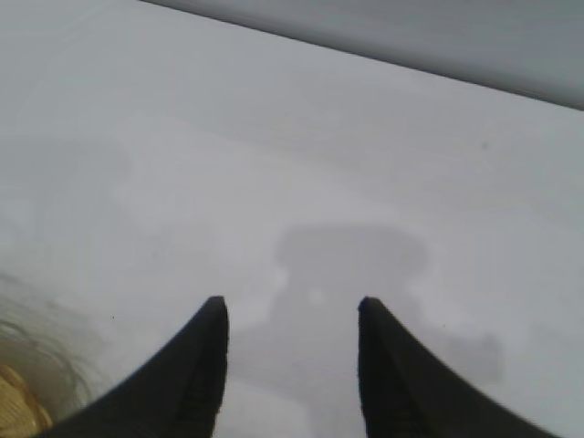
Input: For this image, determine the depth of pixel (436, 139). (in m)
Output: roughly 0.313 m
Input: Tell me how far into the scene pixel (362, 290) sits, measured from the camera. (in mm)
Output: roughly 293 mm
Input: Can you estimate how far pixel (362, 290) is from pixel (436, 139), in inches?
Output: roughly 4.4 in
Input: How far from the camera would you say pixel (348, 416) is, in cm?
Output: roughly 27.7 cm
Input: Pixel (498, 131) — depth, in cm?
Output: roughly 31.3 cm
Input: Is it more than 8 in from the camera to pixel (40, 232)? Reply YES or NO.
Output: YES
